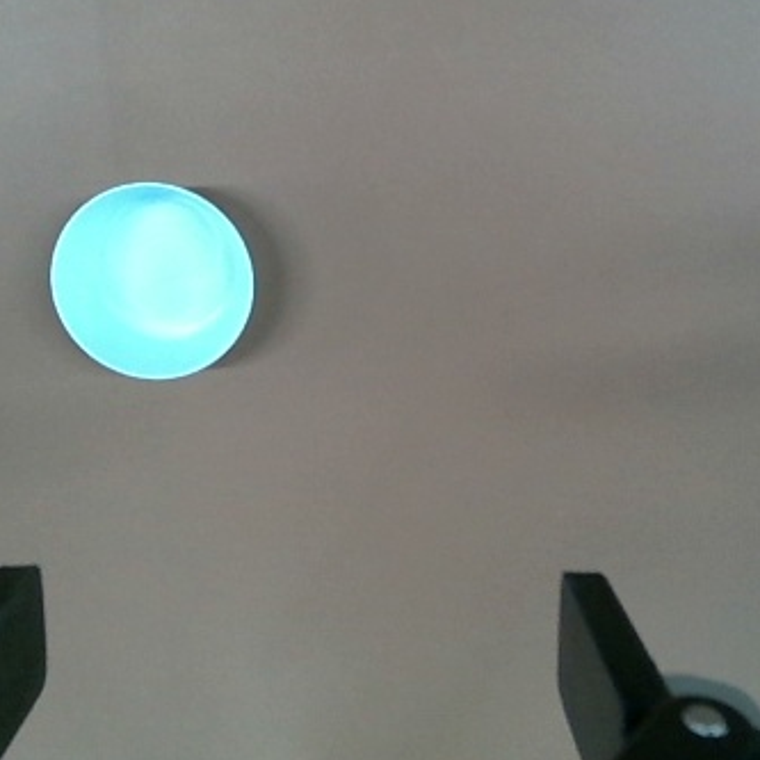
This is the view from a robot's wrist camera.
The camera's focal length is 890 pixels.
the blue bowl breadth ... 12.2 cm.
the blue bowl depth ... 56.2 cm.
